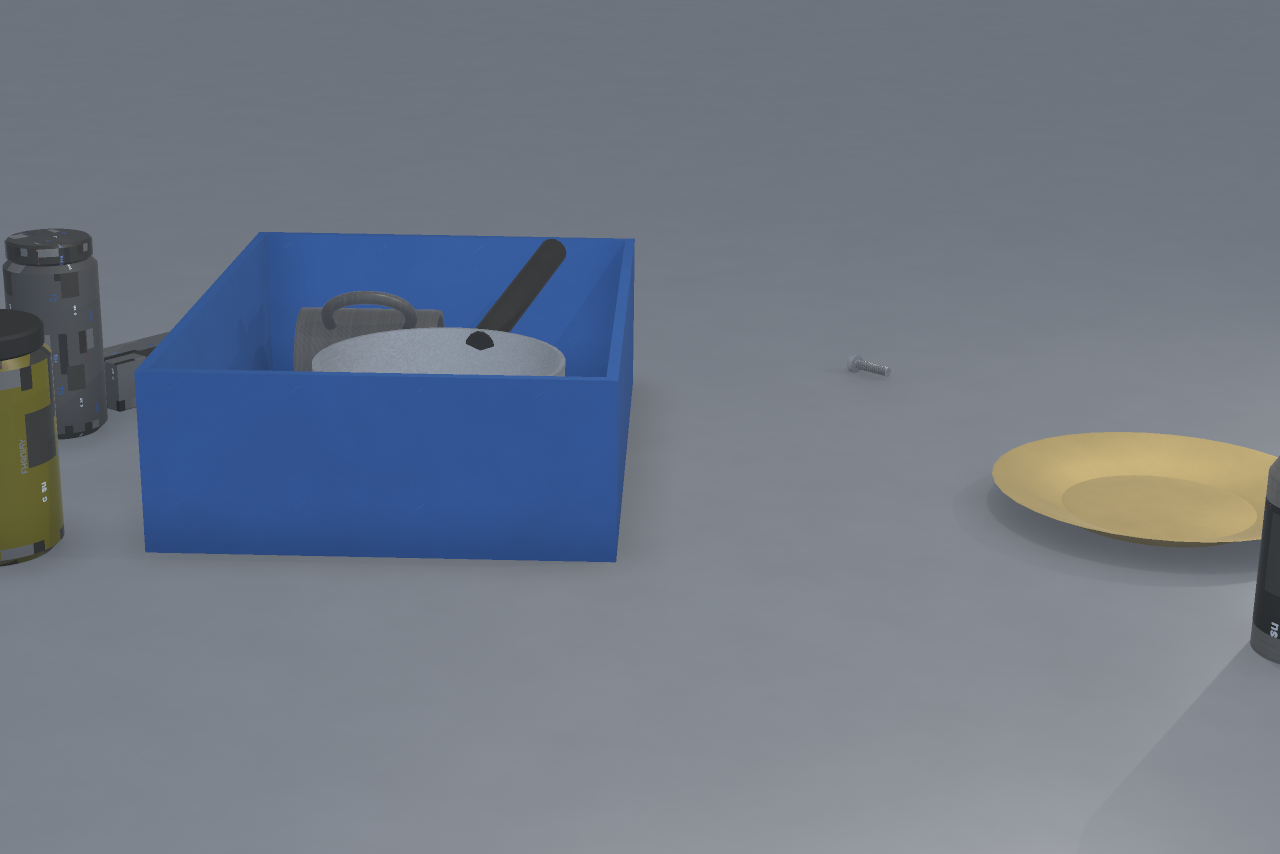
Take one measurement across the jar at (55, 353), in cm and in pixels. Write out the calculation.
Physical size ≈ 15.3 cm
Opposite edges: (47, 229), (62, 438)
Size in pixels = sqrt((62 - 47)^2 + (438 - 229)^2) = 210 px
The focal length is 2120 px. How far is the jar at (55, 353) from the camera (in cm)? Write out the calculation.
Distance from the camera = focal length * physical size / size in pixels = 2120 * 15.3 / 210 = 154.5 cm
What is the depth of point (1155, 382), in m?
1.75
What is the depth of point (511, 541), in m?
1.34
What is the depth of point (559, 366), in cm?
141.8
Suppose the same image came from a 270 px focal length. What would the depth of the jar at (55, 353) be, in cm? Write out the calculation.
Distance from the camera = focal length * physical size / size in pixels = 270 * 15.3 / 210 = 19.7 cm
